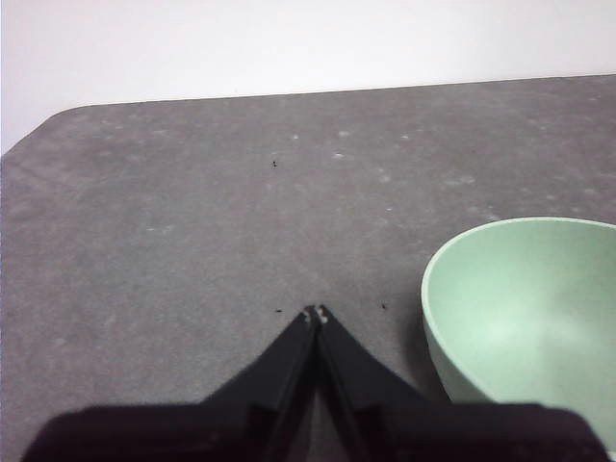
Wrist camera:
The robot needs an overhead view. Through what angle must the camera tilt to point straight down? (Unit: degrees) 57°
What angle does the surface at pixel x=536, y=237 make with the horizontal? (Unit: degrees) 75°
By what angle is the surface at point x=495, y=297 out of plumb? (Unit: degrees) 24°
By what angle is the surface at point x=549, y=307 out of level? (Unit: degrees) 57°
